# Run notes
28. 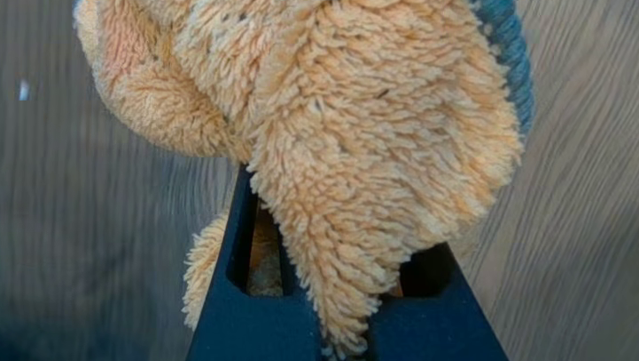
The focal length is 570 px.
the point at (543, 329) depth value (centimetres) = 51.6
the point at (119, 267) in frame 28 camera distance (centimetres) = 45.2
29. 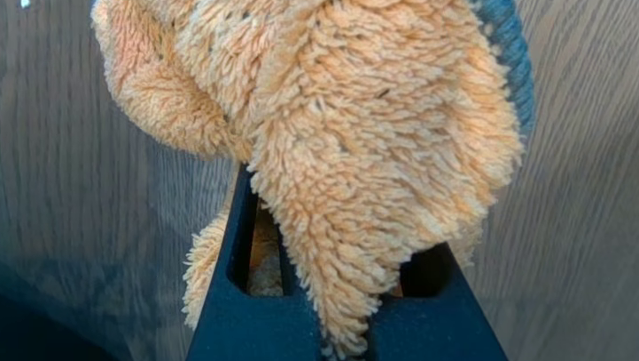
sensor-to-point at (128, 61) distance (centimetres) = 14.2
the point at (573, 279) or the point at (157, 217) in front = point at (157, 217)
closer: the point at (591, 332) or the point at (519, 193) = point at (519, 193)
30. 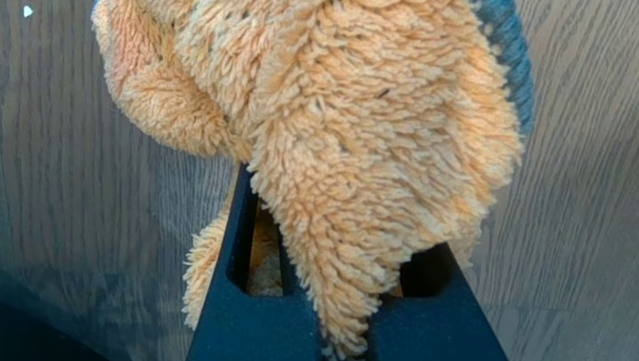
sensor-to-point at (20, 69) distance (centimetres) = 39.3
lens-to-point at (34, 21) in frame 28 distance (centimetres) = 35.2
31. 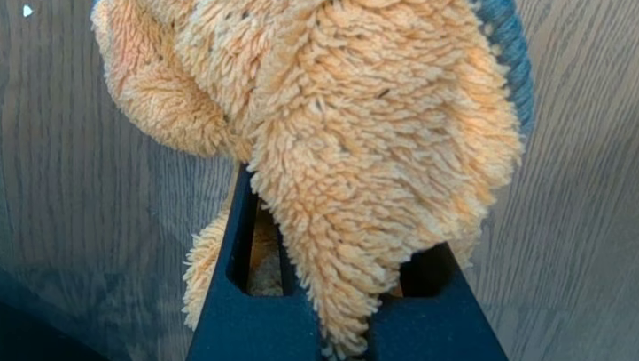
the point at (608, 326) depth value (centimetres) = 56.1
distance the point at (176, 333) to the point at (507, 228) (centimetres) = 30.6
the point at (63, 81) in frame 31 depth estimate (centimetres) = 40.0
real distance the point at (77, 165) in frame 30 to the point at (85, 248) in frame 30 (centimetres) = 7.8
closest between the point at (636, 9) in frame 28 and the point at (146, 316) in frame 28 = point at (636, 9) in frame 28
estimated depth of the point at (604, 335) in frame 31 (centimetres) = 56.7
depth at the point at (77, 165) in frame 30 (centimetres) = 43.3
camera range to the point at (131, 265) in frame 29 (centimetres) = 48.5
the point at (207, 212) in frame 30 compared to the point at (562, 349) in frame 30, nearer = point at (207, 212) in frame 30
